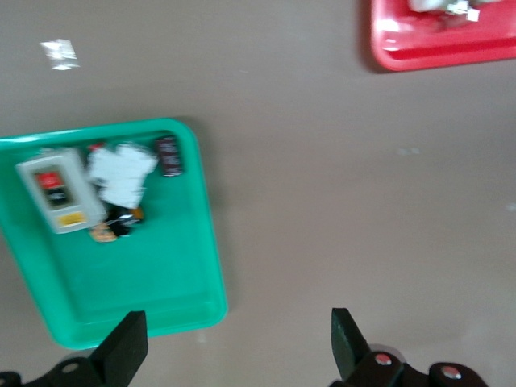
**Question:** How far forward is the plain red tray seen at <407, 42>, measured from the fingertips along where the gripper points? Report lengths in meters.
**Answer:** 0.268 meters

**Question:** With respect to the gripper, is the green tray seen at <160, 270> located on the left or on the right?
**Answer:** Left

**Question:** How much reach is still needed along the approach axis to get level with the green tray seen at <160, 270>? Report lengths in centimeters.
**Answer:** 31.5 centimeters

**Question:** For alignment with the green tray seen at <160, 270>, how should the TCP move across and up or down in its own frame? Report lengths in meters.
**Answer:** Left: 0.147 meters, down: 0.080 meters

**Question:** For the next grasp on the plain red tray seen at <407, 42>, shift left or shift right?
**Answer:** Right

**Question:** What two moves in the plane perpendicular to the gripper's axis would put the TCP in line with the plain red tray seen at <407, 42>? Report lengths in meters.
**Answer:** Right: 0.204 meters, up: 0.244 meters

